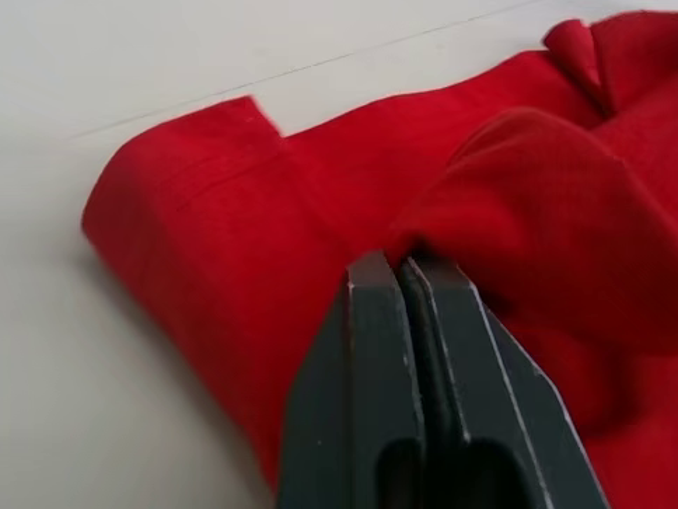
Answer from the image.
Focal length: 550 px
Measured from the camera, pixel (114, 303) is 11.4 cm away.
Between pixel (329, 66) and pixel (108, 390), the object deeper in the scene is pixel (329, 66).
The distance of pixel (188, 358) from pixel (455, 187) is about 6.0 cm.
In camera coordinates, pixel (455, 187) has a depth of 9.1 cm.
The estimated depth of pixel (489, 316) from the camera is 6.9 cm.
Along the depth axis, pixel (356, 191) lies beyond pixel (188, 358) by 3.2 cm.
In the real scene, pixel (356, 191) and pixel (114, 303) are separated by 6.3 cm, point to point.
